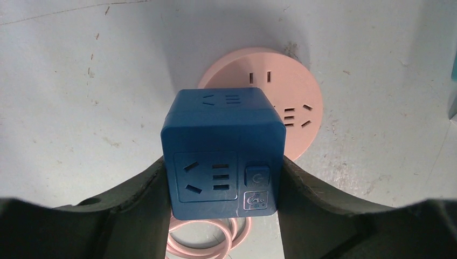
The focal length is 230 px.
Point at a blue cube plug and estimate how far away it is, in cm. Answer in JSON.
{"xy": [222, 135], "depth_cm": 10.7}
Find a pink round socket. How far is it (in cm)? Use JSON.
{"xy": [254, 67], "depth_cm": 16.4}
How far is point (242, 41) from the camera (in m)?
0.179
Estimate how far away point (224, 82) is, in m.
0.166
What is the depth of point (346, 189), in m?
0.260
